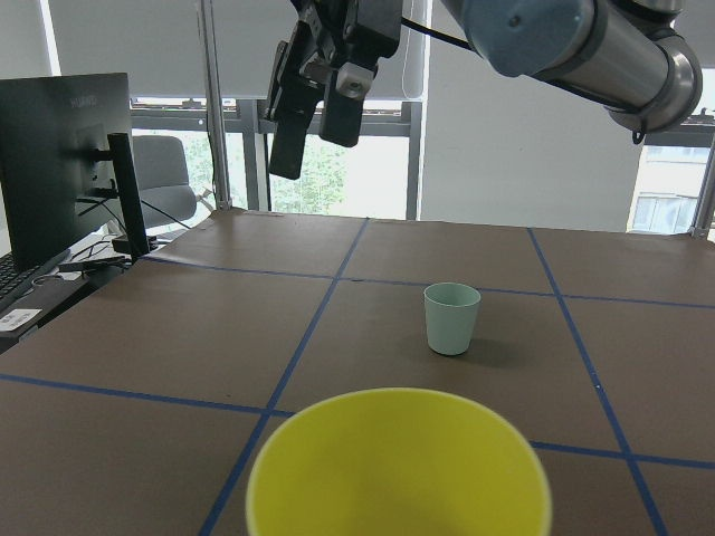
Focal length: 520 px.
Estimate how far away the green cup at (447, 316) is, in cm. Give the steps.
Real size ≈ 10.6 cm
Edge pixels: (439, 353), (455, 282)
Apparent size = √((455 − 439)² + (353 − 282)²) = 73 px
Depth = focal length × real size ÷ apparent size = 520 × 10.6 ÷ 73 = 75.5 cm
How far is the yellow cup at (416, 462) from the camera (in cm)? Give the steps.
Real size ≈ 9.1 cm
Edge pixels: (255, 462), (539, 462)
Apparent size = 539 − 255 = 284 px
Depth = focal length × real size ÷ apparent size = 520 × 9.1 ÷ 284 = 16.7 cm
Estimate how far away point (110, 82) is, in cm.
111.3
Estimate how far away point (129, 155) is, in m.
1.064
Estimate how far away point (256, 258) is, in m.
1.062
